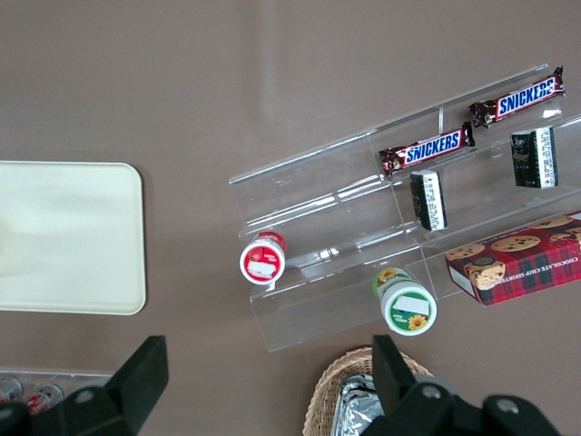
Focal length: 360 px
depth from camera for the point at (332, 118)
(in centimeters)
55.7 centimeters

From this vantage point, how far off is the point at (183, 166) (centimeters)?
58.2 centimeters

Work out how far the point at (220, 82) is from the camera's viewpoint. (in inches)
22.0 inches

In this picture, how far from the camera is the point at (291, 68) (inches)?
21.7 inches

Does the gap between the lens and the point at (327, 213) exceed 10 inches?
yes

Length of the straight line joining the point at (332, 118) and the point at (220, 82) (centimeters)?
18.3 centimeters

